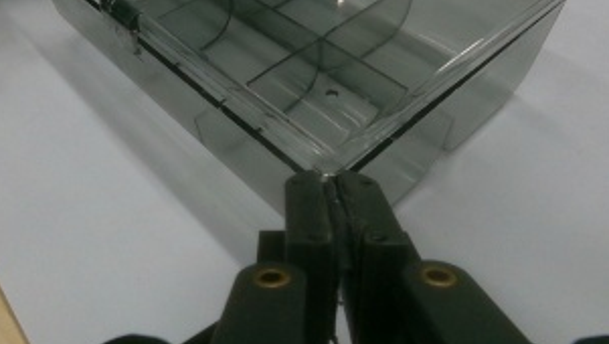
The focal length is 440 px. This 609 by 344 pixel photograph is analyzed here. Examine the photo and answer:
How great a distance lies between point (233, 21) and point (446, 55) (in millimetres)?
102

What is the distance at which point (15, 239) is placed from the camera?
0.154m

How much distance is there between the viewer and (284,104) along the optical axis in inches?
7.36

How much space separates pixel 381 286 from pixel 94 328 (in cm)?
10.4

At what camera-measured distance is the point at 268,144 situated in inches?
4.30

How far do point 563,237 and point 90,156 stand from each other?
18.1 cm

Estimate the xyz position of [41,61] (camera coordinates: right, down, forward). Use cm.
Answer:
(-13.2, -5.6, 21.5)

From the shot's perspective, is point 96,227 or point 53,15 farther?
point 53,15

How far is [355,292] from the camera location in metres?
0.077

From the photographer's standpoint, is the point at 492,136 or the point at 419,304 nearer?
the point at 419,304

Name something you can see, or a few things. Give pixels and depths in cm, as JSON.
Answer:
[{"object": "small latch", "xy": [122, 17], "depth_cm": 15.2}]

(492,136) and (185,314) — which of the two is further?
(492,136)

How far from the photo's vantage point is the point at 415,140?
0.474ft

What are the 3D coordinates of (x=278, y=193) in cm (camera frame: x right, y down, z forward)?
(-0.8, 0.7, 13.9)

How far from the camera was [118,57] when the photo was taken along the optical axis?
193 mm

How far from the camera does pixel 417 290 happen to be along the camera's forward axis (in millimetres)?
66

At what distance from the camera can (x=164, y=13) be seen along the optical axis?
0.750 feet

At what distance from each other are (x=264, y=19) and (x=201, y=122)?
0.061 m
